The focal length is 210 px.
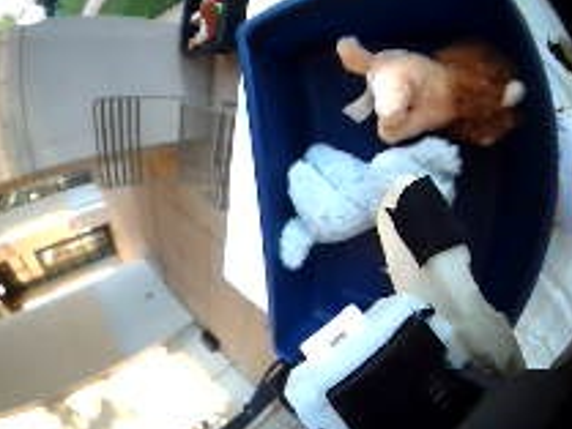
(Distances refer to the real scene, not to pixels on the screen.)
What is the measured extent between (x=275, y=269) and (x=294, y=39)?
0.235 metres

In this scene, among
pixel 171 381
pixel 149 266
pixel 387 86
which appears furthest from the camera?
pixel 149 266

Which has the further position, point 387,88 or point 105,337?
point 105,337

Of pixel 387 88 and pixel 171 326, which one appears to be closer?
pixel 387 88

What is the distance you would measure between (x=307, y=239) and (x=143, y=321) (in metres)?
3.737

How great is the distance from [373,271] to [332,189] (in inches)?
5.45

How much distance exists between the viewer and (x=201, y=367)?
2.359 m

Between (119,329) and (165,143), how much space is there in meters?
3.198

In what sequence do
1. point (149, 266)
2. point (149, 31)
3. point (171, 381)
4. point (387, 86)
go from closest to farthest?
1. point (387, 86)
2. point (149, 31)
3. point (171, 381)
4. point (149, 266)

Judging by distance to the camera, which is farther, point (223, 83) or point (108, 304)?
point (108, 304)

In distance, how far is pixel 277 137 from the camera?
0.194 m

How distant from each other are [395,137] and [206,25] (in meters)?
1.153

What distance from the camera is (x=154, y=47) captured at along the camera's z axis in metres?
0.807

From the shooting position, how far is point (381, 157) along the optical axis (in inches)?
5.98

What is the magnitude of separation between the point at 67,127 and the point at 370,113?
4.149ft

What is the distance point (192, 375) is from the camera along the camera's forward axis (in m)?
2.224

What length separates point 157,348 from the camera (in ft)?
7.677

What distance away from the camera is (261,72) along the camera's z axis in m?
0.166

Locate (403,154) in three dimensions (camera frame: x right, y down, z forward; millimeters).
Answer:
(87, -42, 142)

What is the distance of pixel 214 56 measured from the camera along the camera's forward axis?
3.764ft

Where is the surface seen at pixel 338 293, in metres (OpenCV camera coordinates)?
(0.077, 0.111, 0.289)

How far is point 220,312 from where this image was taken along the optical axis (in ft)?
7.441

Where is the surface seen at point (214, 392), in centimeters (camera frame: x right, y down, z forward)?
(-79.4, 244.4, 213.7)
